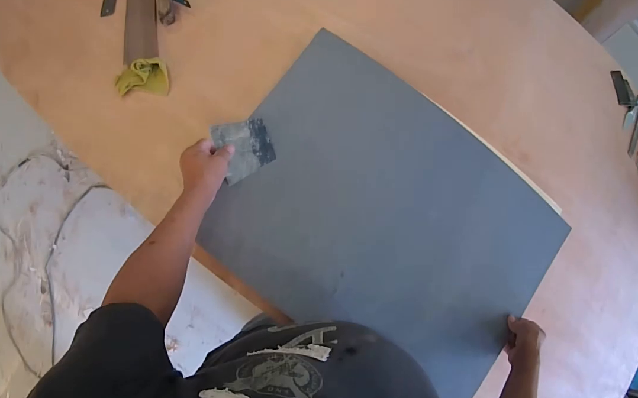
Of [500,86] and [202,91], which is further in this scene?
[500,86]

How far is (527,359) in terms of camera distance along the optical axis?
0.541 meters

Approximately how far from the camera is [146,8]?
68.5 cm

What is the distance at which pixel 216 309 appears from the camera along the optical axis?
1.375m

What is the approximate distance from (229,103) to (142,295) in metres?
0.416

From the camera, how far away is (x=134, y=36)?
2.187 feet

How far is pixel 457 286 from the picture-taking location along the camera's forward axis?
65.2 centimetres

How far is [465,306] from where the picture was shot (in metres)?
0.646

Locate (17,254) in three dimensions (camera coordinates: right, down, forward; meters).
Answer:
(-1.358, 0.288, 1.229)

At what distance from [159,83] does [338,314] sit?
564 millimetres

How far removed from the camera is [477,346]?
25.56 inches

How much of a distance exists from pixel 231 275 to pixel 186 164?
0.206 meters

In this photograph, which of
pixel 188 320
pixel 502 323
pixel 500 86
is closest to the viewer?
pixel 502 323

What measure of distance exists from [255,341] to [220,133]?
1.206 ft

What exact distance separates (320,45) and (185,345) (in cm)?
116.8

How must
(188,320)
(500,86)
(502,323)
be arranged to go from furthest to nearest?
(188,320), (500,86), (502,323)

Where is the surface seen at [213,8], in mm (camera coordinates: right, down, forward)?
(-227, -428, 712)

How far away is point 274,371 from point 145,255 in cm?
26.7

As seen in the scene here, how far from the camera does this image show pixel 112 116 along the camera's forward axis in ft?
2.093

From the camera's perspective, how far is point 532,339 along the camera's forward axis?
0.571 m

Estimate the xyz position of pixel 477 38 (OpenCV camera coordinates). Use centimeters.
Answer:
(40.5, -38.4, 77.7)

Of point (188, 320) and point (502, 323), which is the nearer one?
point (502, 323)

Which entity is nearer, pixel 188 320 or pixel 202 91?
pixel 202 91
